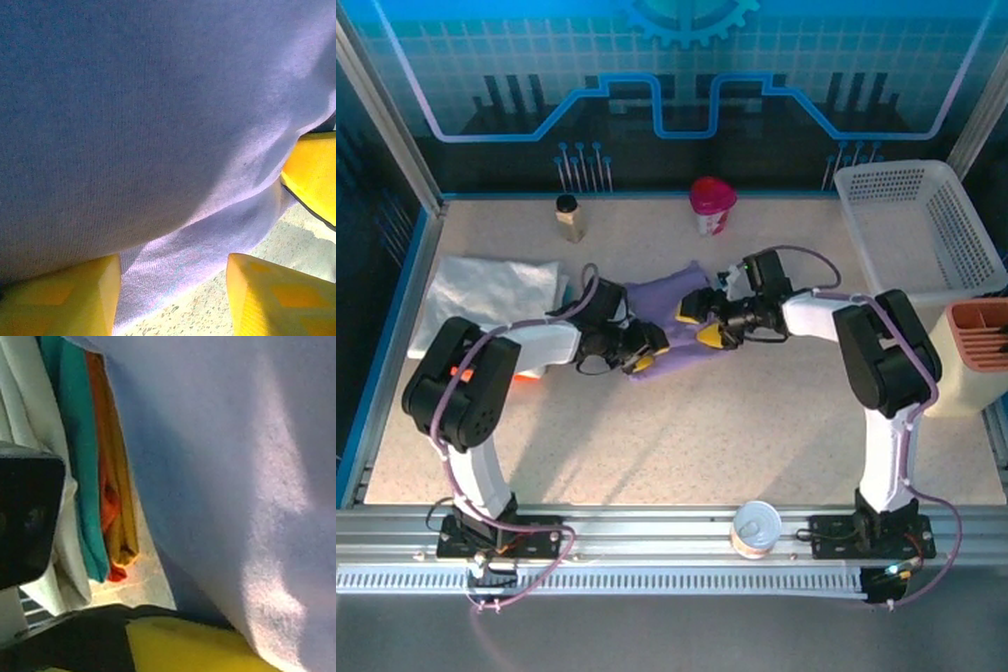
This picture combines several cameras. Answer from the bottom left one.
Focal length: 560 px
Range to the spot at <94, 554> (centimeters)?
Its depth is about 35 cm.

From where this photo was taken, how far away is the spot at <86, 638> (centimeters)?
It's roughly 20 cm from the lens.

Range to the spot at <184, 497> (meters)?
Close to 0.18 m.

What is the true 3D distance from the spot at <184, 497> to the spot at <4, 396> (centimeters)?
Somewhere around 16 cm.

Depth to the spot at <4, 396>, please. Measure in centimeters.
The spot at <4, 396> sits about 30 cm away.

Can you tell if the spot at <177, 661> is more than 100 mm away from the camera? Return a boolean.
True

